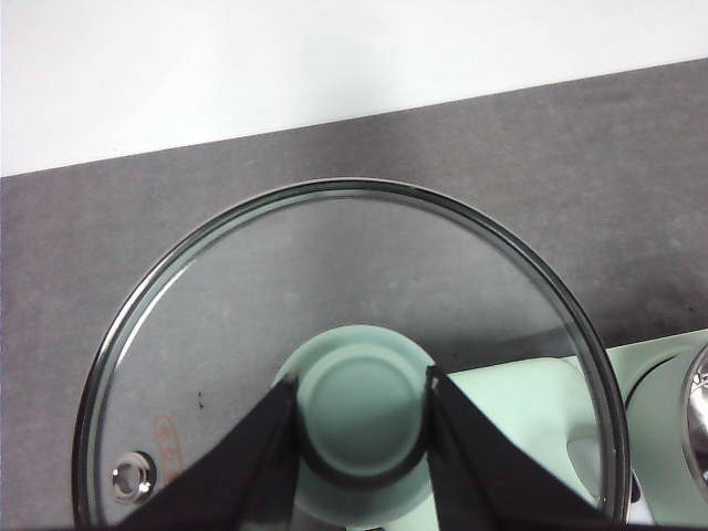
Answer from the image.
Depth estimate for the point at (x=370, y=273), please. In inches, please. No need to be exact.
around 19 inches
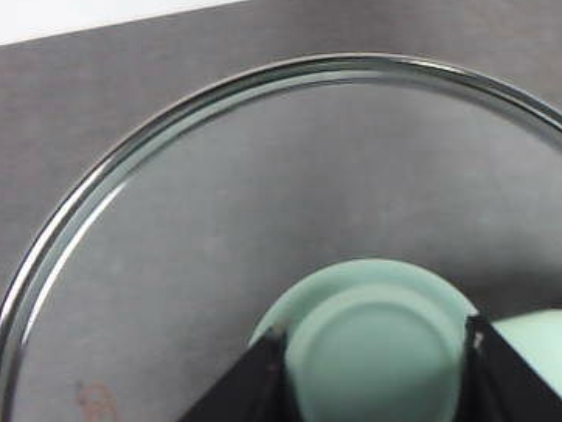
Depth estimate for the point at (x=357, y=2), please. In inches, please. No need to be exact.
around 22 inches
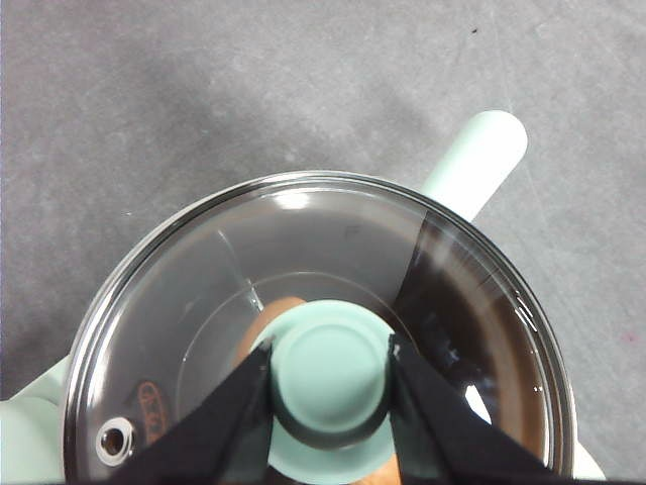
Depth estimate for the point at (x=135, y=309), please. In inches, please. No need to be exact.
around 6 inches
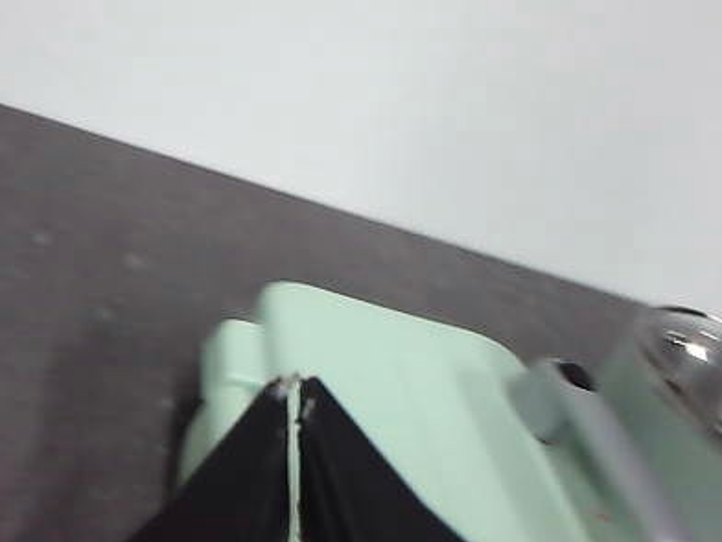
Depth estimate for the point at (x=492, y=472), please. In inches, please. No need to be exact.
around 15 inches
